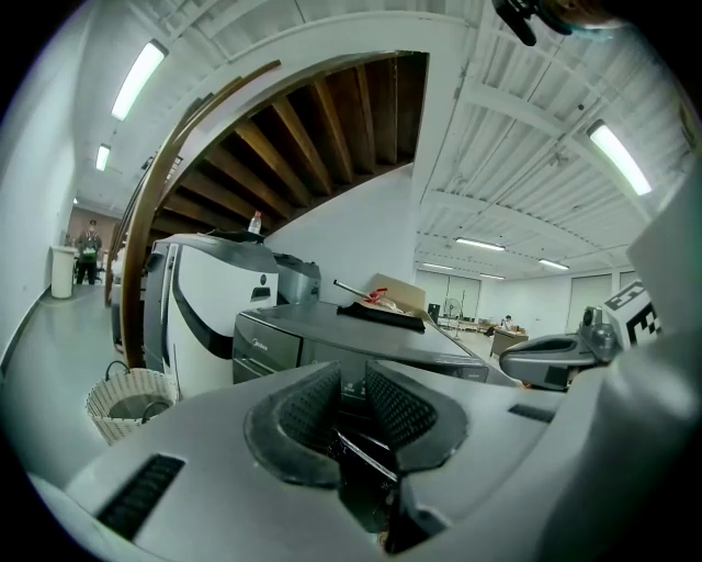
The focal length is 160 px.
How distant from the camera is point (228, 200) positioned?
118.0 centimetres

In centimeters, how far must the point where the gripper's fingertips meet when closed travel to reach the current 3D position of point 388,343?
26.9

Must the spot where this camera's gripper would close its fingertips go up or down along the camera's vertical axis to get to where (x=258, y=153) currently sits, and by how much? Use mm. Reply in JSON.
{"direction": "up", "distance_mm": 948}

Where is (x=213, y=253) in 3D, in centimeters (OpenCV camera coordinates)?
(-54.3, -10.6, 53.2)

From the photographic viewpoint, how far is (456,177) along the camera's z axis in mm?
1767

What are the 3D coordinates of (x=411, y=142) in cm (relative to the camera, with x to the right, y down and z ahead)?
(62.2, -144.5, 138.1)

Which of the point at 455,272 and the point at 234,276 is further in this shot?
the point at 455,272

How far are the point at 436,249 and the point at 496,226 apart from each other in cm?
199.3

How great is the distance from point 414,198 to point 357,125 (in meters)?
1.159

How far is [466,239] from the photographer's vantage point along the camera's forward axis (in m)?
3.327

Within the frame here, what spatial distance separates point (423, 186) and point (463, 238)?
2216 mm

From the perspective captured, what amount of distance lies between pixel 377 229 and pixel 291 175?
1.032 metres

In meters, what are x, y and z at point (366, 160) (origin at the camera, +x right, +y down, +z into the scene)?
(0.149, -1.224, 1.481)

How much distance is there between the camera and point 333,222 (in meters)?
1.789

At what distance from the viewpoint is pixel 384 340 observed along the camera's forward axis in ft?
1.205

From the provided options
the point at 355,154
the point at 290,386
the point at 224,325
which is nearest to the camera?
the point at 290,386

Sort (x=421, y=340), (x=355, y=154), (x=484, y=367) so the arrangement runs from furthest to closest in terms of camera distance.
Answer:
(x=355, y=154) → (x=421, y=340) → (x=484, y=367)

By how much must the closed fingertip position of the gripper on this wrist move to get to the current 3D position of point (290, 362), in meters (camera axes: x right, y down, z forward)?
(-0.137, 0.118, 0.201)

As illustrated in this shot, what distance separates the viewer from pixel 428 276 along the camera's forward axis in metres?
4.971

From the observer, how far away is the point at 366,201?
1.751 meters

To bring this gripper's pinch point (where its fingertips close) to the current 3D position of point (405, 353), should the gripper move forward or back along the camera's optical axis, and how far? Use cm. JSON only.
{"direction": "forward", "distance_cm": 18.4}

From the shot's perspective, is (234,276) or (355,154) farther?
(355,154)

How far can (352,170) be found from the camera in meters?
1.619

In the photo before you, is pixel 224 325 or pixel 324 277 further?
pixel 324 277

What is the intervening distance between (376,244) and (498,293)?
5.462m

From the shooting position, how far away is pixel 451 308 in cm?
474.4

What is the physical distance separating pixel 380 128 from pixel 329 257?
54.01 inches
